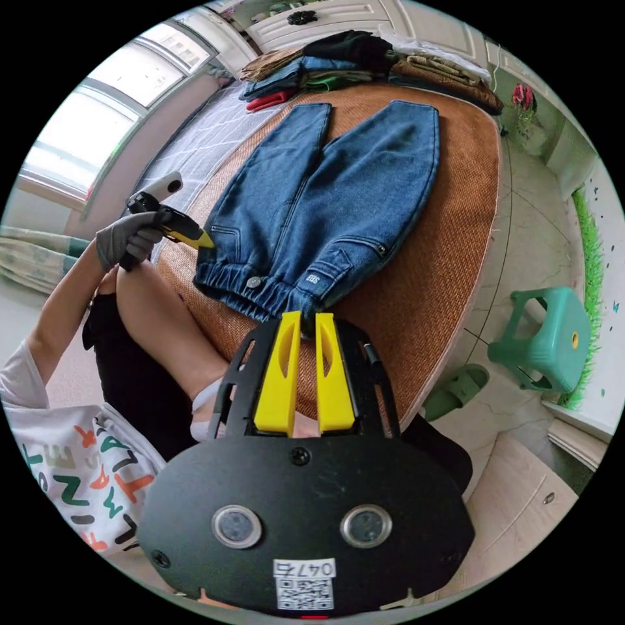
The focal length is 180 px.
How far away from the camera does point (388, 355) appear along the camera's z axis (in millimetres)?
209

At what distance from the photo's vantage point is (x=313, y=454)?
0.045m

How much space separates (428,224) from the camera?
208 millimetres

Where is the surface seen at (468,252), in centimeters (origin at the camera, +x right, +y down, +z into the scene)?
(21.5, -8.7, 19.2)

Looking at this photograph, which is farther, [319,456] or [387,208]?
[387,208]

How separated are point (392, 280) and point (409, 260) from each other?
37 millimetres

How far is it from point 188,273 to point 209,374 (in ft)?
0.815

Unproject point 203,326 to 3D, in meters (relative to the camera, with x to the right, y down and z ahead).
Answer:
(-0.209, 0.021, 0.307)

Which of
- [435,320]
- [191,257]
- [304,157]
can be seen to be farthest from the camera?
[191,257]

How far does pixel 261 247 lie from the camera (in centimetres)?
25.7

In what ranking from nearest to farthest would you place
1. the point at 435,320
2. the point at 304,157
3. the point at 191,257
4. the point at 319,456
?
the point at 319,456, the point at 435,320, the point at 304,157, the point at 191,257

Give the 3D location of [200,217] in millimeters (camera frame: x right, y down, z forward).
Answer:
(-297, -255, 380)

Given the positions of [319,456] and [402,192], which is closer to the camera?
[319,456]

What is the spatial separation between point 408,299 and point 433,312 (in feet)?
0.118

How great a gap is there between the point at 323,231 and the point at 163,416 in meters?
0.416

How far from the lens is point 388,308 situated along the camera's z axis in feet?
0.707

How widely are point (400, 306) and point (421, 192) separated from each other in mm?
171

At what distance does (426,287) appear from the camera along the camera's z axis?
8.04 inches

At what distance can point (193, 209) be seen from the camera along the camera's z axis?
0.402 meters

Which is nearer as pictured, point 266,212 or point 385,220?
point 385,220

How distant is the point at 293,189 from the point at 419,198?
7.59 inches

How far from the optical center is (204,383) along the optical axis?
0.231 meters

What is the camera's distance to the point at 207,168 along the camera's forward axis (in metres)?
0.434
